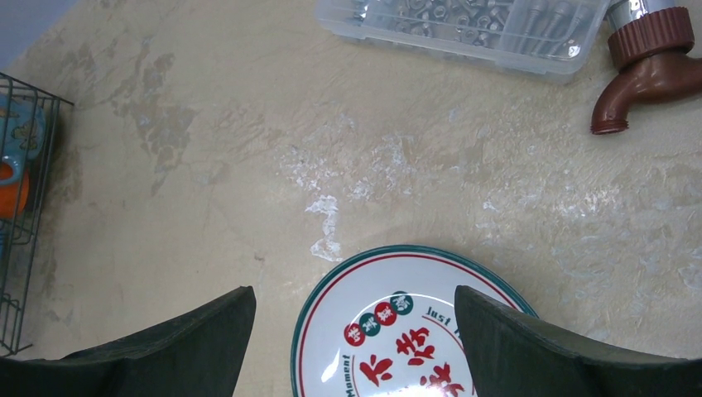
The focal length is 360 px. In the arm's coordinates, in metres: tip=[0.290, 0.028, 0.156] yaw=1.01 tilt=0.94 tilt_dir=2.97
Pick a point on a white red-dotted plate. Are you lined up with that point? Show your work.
White red-dotted plate: pixel (378, 347)
Where the gripper would land, going straight down: (432, 269)
Gap right in the image ≈ -0.048 m
Gap up in the image ≈ -0.063 m
Image right, in the arm's axes = (cos(yaw), sin(yaw)) = (cos(1.01), sin(1.01)) = (0.532, 0.847)
Image up, in the arm's axes = (-sin(yaw), cos(yaw)) = (-0.847, 0.532)
Move = gap right × image right + gap up × image up = -0.048 × (0.532, 0.847) + (-0.063) × (-0.847, 0.532) = (0.028, -0.074) m
Goal = tip + move = (0.290, 0.028) + (0.028, -0.074) = (0.318, -0.046) m
Distance to move = √(0.028² + (-0.074)²) = 0.079 m
Lined up (within 0.02 m)? 0.079 ≥ 0.02, so no
